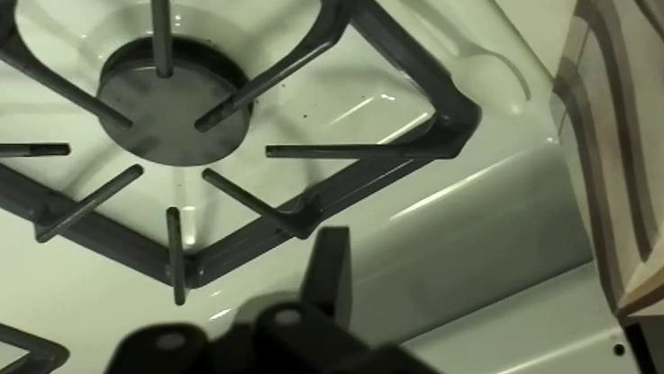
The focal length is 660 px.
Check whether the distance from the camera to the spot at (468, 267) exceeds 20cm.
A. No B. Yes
B

